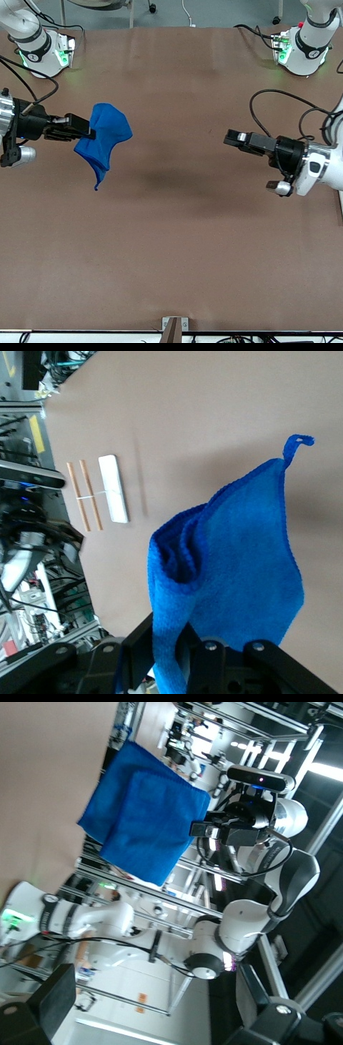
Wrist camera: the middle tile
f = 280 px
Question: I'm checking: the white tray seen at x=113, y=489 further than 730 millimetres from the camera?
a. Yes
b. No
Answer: a.

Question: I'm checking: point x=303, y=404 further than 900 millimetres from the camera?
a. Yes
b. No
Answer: b.

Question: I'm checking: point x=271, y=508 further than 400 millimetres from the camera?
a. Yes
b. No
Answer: b.

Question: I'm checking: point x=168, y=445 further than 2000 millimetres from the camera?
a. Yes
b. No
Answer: b.

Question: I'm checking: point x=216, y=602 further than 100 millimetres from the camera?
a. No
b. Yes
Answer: b.

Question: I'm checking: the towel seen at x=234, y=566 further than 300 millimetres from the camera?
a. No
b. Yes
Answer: a.

